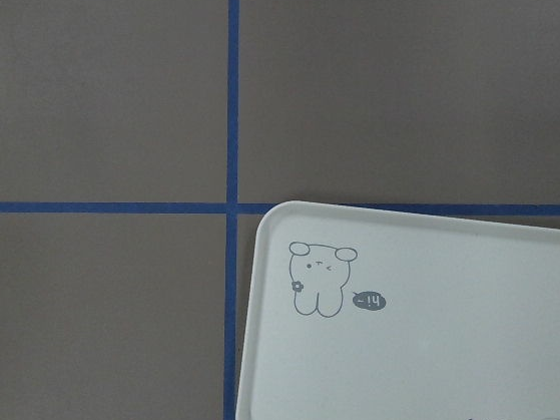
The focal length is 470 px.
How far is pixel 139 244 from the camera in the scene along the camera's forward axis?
0.425 metres

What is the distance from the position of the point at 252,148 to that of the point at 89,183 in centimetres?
15.6

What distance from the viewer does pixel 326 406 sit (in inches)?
15.80

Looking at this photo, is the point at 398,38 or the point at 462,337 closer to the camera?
the point at 462,337

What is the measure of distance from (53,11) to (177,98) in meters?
0.154

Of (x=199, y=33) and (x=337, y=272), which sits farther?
(x=199, y=33)

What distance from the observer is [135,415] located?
1.348ft

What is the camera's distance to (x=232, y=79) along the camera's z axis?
435mm

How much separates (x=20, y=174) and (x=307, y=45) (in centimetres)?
29.6

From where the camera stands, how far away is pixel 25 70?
17.56 inches

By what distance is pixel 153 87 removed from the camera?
0.438 m

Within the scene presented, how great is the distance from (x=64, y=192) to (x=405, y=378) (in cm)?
35.0

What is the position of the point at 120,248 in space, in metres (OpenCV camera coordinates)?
(-0.146, 0.035, 0.426)

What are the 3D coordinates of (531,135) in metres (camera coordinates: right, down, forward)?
(0.223, -0.066, 0.416)

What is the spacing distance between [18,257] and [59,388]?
0.414 ft

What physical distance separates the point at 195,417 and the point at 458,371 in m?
0.231

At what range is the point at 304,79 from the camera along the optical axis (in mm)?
431

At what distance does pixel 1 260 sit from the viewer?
1.413ft

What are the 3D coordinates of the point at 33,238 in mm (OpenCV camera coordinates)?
(-230, 26, 431)

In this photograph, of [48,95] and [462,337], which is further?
[48,95]

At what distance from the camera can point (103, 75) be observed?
44.1cm
